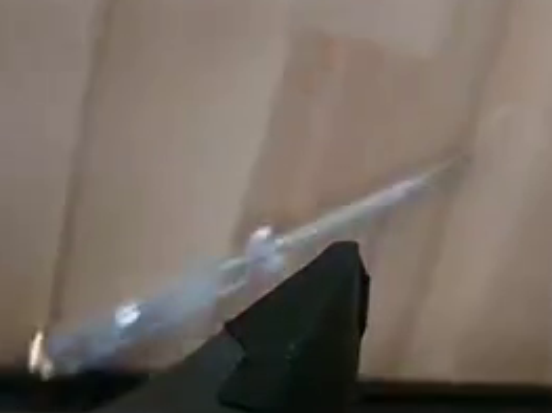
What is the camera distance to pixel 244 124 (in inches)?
7.40

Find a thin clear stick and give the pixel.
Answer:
(238, 273)

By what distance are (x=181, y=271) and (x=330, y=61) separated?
0.073 meters

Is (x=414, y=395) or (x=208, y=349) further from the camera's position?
(x=414, y=395)

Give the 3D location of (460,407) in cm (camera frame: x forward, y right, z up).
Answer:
(23.1, 6.3, -6.9)

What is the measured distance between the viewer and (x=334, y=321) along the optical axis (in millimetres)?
82

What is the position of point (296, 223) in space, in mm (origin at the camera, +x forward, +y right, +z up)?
(203, 7, -5)

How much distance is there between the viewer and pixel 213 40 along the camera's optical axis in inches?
6.99

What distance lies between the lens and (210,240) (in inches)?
7.86

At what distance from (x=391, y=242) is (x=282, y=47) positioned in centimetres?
7.1

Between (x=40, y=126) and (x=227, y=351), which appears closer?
(x=227, y=351)

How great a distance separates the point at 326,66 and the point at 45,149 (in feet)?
0.246

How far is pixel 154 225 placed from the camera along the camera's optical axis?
0.195 meters

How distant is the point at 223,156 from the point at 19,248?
57 millimetres

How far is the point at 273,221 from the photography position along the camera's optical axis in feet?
0.660

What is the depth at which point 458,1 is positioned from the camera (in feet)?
0.603

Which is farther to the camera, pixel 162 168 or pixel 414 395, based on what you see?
pixel 414 395

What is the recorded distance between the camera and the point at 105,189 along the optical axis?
18.9 centimetres
